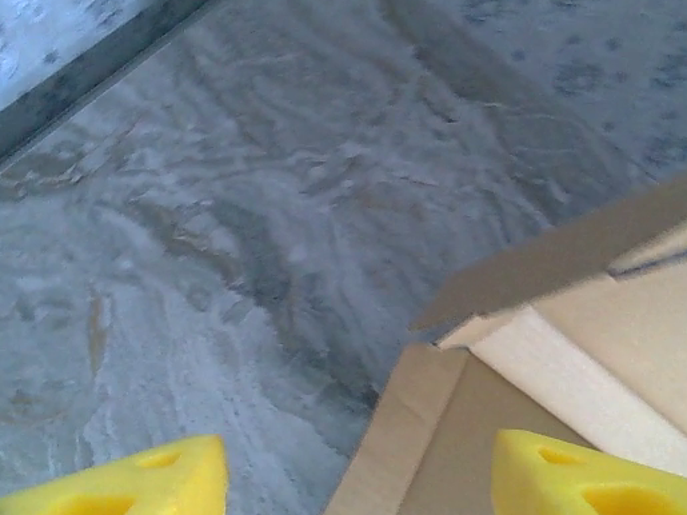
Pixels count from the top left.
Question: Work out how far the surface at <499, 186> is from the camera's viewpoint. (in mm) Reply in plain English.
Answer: Looks like 466mm.

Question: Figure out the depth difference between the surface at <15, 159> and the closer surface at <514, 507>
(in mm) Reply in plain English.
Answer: 267mm behind.

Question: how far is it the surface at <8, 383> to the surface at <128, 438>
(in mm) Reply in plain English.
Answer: Roughly 73mm.

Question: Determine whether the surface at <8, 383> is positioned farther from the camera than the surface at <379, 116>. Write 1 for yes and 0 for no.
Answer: 0

